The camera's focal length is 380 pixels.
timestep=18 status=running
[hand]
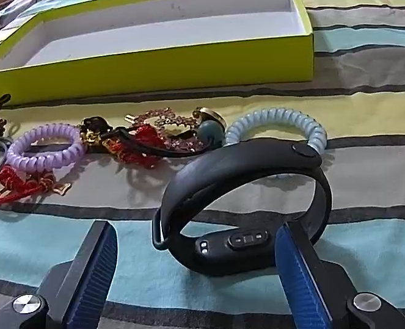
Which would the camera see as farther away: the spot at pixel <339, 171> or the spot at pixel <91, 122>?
The spot at pixel <91, 122>
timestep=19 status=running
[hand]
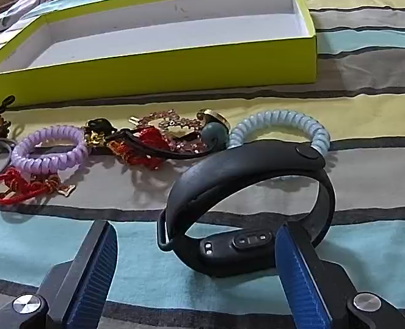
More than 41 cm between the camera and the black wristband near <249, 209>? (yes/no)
No
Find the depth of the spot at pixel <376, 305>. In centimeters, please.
7.6 cm
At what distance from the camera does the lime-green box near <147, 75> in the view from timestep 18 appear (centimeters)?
25.0 cm
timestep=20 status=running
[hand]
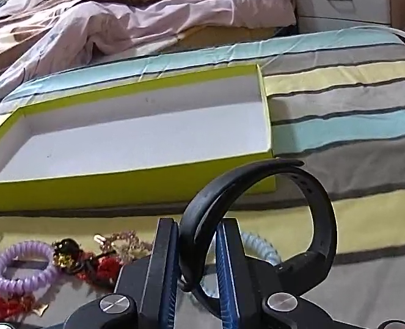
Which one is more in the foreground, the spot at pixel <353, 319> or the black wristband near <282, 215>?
The spot at pixel <353, 319>
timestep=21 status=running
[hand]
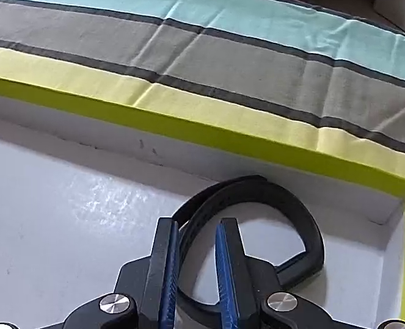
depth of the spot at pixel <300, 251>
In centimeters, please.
15.1 cm
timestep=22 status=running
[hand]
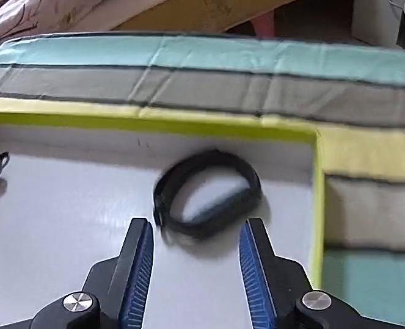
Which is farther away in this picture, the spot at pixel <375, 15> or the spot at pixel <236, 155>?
The spot at pixel <375, 15>
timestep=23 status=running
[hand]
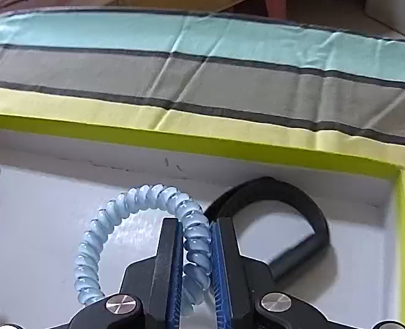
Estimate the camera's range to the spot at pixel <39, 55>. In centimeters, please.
30.3 cm
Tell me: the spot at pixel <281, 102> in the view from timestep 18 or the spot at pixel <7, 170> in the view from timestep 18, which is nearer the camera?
The spot at pixel <7, 170> in the view from timestep 18
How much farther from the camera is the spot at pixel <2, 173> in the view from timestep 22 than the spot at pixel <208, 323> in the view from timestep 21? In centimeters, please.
13.7 cm
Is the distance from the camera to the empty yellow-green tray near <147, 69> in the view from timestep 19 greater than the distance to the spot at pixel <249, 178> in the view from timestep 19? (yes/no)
Yes
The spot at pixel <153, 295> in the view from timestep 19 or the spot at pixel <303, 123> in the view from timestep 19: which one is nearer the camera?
The spot at pixel <153, 295> in the view from timestep 19
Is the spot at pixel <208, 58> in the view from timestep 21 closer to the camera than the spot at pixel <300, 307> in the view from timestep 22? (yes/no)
No
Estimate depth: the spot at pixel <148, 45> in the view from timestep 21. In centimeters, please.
22.8 cm
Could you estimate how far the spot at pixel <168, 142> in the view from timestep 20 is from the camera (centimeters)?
33.1 cm
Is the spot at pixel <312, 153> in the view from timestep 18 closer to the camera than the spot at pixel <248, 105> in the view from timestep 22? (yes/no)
Yes
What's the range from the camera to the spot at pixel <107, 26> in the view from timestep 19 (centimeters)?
37.5 cm
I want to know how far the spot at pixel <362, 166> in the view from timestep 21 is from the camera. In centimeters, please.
13.9 cm
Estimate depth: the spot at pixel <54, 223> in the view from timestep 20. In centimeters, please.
27.3 cm
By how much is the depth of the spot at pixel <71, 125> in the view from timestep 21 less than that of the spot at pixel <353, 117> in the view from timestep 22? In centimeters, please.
9.3 cm
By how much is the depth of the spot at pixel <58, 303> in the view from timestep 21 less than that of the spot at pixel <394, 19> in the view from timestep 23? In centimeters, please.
94.1 cm
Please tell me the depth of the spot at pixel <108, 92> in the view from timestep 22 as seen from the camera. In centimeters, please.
32.4 cm
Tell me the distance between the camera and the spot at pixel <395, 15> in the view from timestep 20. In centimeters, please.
113.4 cm
